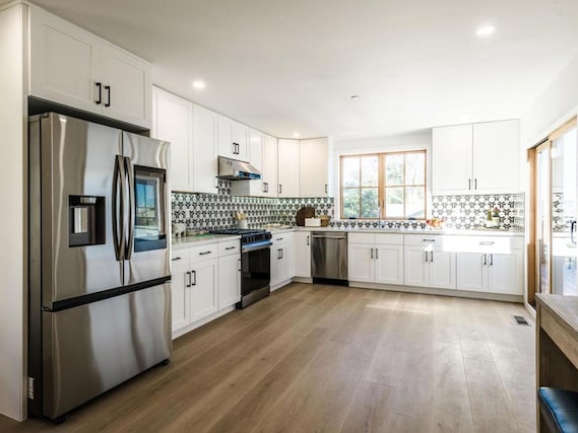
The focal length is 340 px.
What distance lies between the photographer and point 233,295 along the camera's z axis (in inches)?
157

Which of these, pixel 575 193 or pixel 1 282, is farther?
pixel 575 193

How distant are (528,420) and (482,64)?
104 inches

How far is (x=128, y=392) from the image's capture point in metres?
2.28

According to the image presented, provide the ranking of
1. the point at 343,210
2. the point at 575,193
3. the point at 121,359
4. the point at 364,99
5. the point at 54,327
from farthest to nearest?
1. the point at 343,210
2. the point at 364,99
3. the point at 575,193
4. the point at 121,359
5. the point at 54,327

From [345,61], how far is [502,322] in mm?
3094

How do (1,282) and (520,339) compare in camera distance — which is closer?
(1,282)

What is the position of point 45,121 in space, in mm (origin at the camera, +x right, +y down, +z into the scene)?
(-1394, -546, 1959)

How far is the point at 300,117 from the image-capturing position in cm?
448

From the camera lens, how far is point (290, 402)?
2158 millimetres

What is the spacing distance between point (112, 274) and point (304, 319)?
83.9 inches

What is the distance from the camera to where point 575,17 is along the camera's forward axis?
2195mm

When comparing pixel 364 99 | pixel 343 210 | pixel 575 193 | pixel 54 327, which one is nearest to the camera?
pixel 54 327

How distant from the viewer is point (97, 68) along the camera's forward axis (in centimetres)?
237

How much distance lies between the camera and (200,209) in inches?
171

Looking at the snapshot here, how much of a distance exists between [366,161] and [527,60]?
317 cm

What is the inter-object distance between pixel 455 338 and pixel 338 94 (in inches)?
106

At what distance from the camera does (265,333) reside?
3.34 m

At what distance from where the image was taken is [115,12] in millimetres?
2120

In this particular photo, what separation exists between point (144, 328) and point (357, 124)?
149 inches

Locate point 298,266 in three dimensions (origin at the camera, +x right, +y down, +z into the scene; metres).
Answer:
(0.15, 0.81, 5.55)

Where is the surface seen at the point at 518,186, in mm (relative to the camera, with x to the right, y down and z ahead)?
(3016, -401, 4475)

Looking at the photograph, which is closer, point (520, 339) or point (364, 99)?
point (520, 339)
